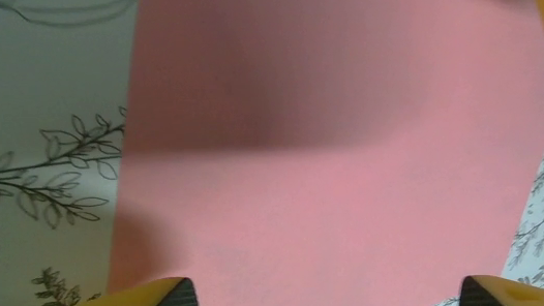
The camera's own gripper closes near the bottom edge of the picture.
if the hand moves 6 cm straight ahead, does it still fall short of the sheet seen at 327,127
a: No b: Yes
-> a
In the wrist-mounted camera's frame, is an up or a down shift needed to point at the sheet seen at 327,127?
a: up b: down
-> a
